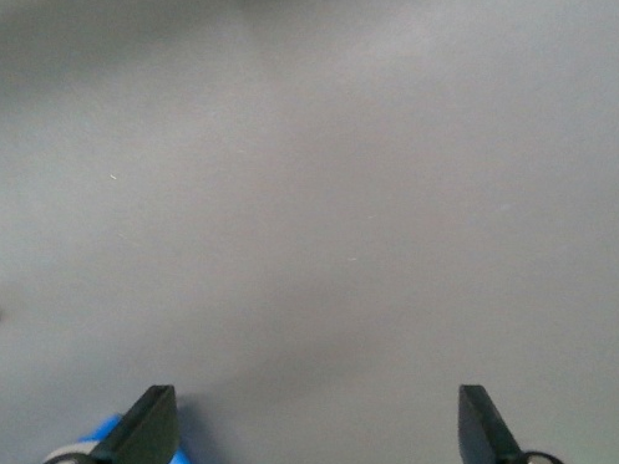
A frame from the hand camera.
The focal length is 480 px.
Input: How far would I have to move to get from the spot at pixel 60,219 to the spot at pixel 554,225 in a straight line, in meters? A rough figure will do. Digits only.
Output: 0.58
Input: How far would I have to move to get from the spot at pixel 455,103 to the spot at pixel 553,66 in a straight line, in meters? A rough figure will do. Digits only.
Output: 0.11
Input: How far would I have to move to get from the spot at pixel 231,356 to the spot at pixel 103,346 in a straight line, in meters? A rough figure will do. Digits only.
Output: 0.16
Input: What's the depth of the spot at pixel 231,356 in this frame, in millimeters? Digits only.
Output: 608
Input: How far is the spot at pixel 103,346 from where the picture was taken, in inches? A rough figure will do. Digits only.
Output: 24
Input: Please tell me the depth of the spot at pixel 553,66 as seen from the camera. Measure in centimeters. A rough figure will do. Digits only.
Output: 50
